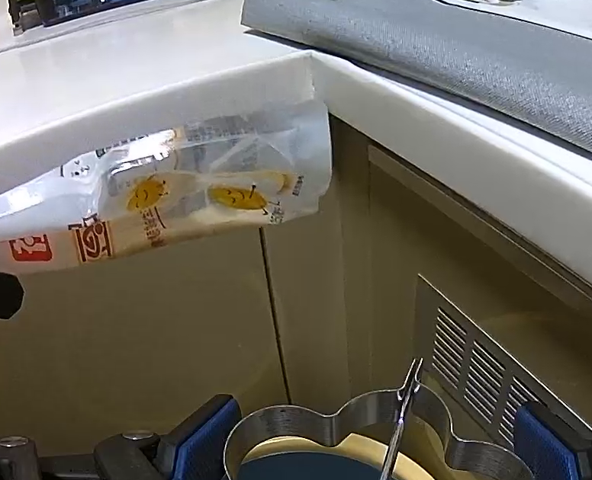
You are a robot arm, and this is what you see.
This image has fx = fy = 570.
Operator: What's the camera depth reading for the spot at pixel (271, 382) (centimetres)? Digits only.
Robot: 53.5
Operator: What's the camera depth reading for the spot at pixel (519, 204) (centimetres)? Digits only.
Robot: 24.1
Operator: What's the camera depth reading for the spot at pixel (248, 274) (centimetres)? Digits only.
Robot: 45.9
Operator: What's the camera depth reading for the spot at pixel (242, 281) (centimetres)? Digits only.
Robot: 46.1
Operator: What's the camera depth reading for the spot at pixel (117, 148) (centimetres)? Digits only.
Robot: 20.7
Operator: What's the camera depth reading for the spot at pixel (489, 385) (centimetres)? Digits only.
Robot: 34.6
